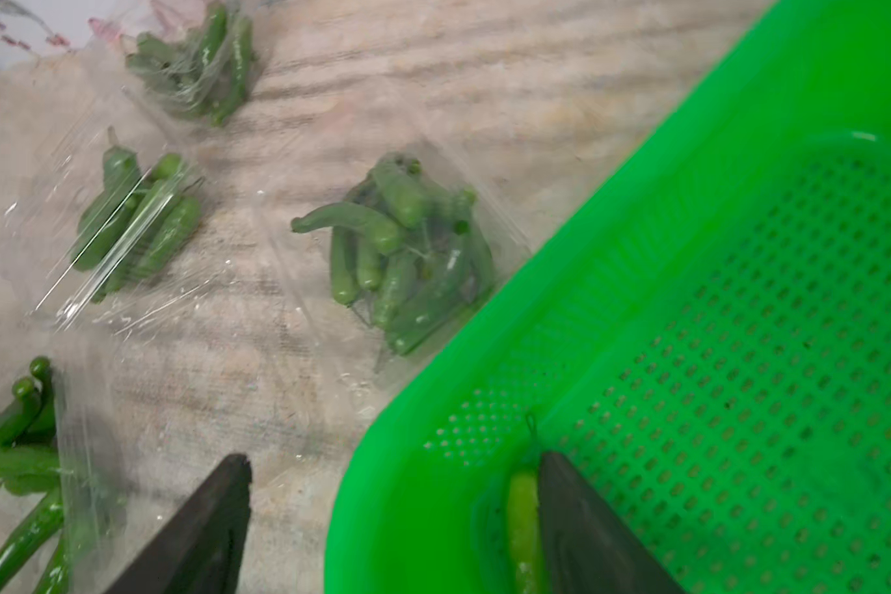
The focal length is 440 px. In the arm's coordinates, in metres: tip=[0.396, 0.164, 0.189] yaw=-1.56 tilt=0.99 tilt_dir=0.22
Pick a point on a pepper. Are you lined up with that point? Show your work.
Pepper: pixel (521, 538)
Going straight down, the gripper lands at: (483, 488)
Offset right in the picture ≈ 0.017 m
Offset up in the picture ≈ -0.021 m
Picture right, in the arm's axes = (cos(yaw), sin(yaw)) = (cos(-1.56), sin(-1.56)) = (0.011, -1.000)
Picture up, in the arm's axes = (-sin(yaw), cos(yaw)) = (1.000, 0.011)
Move = offset right * picture right + offset up * picture up = 0.017 * (0.011, -1.000) + (-0.021) * (1.000, 0.011) = (-0.021, -0.017) m
New position = tip + move = (0.396, 0.164) + (-0.021, -0.017) = (0.375, 0.147) m
Distance to move = sqrt((-0.021)^2 + (-0.017)^2) = 0.027 m
Lined up (within 0.02 m)? 0.027 >= 0.02, so no
